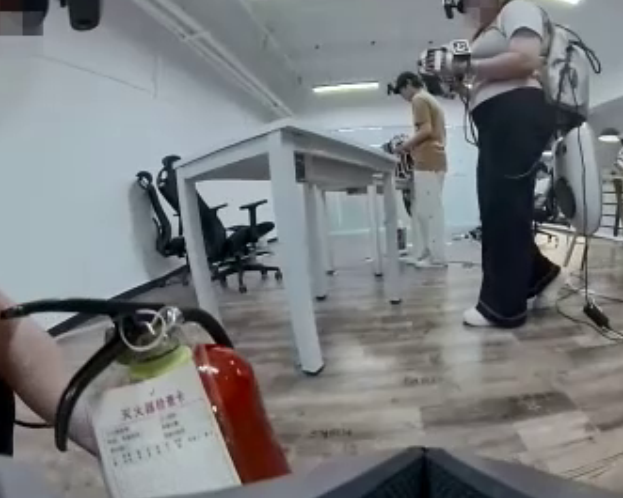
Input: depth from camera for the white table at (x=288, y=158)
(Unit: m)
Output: About 0.84 metres.
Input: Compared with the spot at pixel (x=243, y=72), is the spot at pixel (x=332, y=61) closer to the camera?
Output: No.
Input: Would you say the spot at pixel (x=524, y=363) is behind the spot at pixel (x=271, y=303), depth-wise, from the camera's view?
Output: No.
